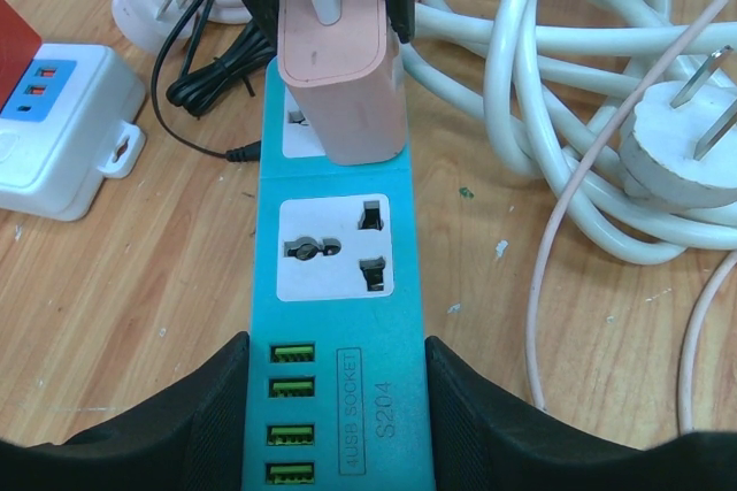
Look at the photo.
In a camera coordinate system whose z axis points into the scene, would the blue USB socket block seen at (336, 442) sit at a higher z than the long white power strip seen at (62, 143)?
No.
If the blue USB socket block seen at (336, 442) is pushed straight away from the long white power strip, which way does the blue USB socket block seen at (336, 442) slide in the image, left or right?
Right.
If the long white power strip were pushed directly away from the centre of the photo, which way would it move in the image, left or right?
Left.
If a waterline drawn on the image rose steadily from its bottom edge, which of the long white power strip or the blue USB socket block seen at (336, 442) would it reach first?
The blue USB socket block.
